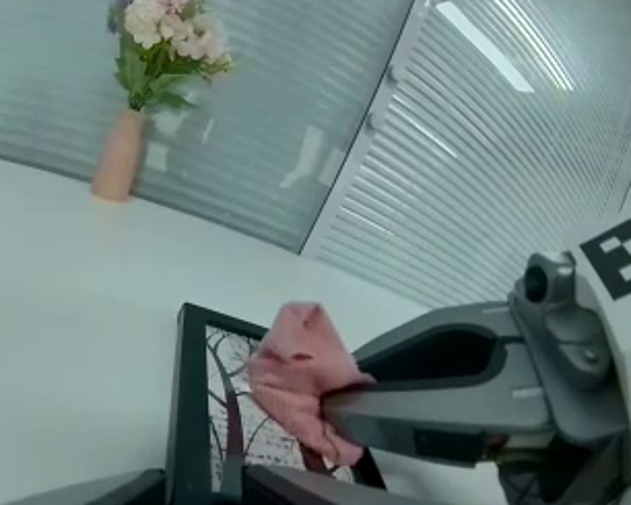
pixel x=401, y=190 depth from viewpoint:
66.1 centimeters
point-to-point distance pixel x=345, y=273–pixel x=401, y=190:
19.8 centimeters
pixel x=244, y=326 to pixel x=198, y=446 straight line:
10.7 centimeters
sensor-to-pixel x=438, y=283 distance:
78.9 centimeters
pixel x=446, y=194 camera depth:
70.7 centimeters
